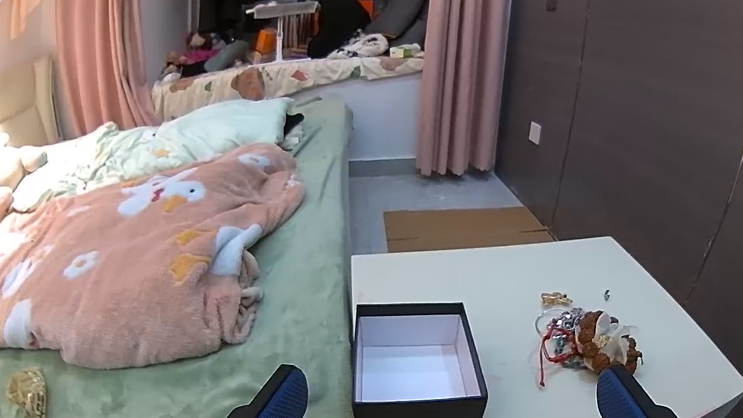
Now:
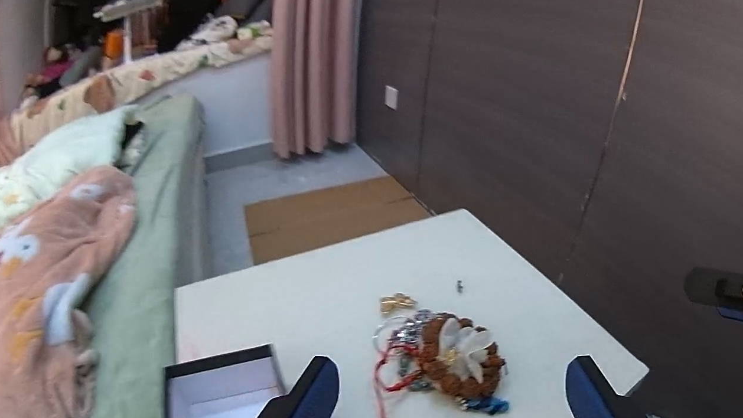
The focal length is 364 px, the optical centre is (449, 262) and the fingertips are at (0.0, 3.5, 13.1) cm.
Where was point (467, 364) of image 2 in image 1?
[618, 347]
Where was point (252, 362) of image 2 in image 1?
[439, 316]
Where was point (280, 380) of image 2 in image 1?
[468, 335]
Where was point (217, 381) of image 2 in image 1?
[399, 328]
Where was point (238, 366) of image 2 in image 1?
[424, 317]
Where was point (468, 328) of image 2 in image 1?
[616, 324]
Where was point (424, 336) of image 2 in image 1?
[581, 323]
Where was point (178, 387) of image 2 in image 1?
[363, 326]
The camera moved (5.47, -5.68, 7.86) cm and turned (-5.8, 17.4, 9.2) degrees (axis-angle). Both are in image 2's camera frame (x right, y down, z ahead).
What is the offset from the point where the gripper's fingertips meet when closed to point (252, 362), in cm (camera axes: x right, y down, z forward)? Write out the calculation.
Same point in image 1: (439, 316)
Lens distortion: too large to triangulate
Depth by eye ≈ 26.4 cm
Right of the camera ≈ -16.5 cm
Down from the camera ≈ 8.3 cm
From the fingertips = (right, down, depth) − fingertips = (-16.5, 8.3, 26.4) − (0.0, 3.5, 13.1) = (-16.5, 4.8, 13.3) cm
Between the fingers? no
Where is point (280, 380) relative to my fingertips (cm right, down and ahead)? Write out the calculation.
Same point in image 1: (468, 335)
Lens distortion: too large to triangulate
Depth by eye ≈ 25.5 cm
Right of the camera ≈ -13.4 cm
Down from the camera ≈ 9.3 cm
From the fingertips = (right, down, depth) − fingertips = (-13.4, 9.3, 25.5) − (0.0, 3.5, 13.1) = (-13.4, 5.8, 12.4) cm
Between the fingers? no
